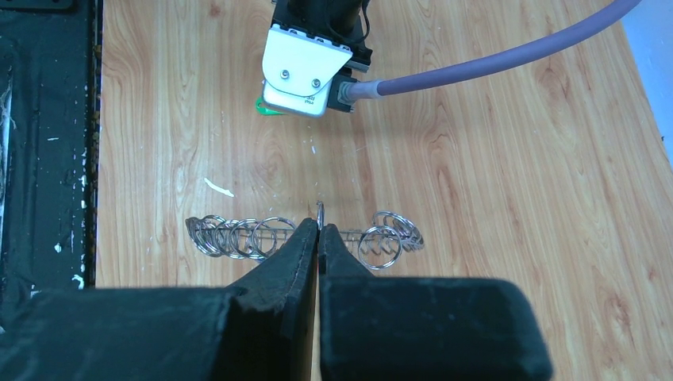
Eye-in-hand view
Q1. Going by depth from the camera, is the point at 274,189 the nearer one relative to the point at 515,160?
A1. yes

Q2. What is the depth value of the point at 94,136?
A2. approx. 0.332 m

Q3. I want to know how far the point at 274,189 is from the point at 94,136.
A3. approx. 0.183 m

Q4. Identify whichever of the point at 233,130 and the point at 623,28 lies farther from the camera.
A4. the point at 623,28

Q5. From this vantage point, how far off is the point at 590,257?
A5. approx. 0.408 m

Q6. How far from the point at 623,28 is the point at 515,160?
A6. approx. 0.316 m

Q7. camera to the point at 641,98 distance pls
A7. approx. 0.486 m

